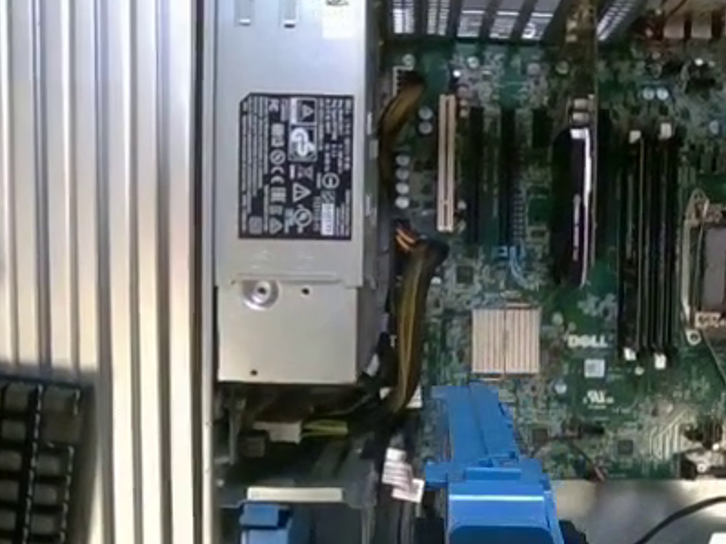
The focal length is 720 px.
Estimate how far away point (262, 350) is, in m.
0.323
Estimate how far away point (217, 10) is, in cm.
31.3
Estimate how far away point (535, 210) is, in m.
0.472
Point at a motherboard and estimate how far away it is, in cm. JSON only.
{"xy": [652, 277], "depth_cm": 47.1}
